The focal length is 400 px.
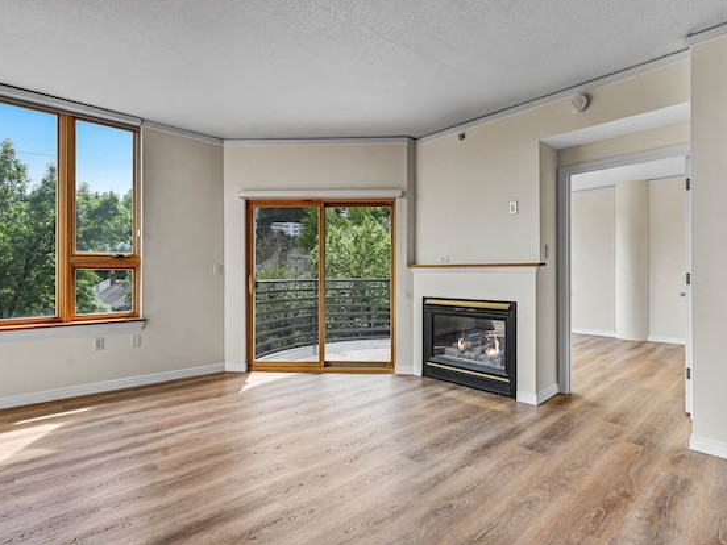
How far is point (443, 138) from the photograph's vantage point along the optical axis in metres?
4.31

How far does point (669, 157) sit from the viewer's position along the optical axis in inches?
127

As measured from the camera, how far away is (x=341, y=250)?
4677 millimetres

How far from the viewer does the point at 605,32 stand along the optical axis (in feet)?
8.43

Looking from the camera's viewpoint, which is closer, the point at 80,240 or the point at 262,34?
the point at 262,34

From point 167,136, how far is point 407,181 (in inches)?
102

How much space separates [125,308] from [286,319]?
1.65 meters

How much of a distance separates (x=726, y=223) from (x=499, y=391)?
6.85 ft

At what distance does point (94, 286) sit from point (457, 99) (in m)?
3.77

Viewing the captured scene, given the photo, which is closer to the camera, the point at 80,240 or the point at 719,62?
the point at 719,62

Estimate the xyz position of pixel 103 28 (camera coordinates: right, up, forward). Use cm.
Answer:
(-159, 149, 241)

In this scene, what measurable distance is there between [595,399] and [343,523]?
9.13 feet

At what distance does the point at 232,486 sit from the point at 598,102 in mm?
3691

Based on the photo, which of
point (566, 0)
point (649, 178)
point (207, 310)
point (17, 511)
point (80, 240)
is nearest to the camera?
point (17, 511)

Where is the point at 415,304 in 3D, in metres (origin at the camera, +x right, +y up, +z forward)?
(0.57, -0.36, 4.50)

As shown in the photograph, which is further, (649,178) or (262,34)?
(649,178)

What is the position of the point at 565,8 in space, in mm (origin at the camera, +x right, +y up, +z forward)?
(1146, 1502, 2332)

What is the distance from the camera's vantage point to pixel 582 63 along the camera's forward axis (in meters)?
2.96

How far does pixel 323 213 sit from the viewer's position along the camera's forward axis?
4598 mm

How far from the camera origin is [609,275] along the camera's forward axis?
671 centimetres

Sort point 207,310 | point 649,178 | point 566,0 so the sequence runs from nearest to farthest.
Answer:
point 566,0 → point 207,310 → point 649,178

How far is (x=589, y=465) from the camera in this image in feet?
7.90

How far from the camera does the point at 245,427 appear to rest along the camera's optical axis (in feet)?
9.57
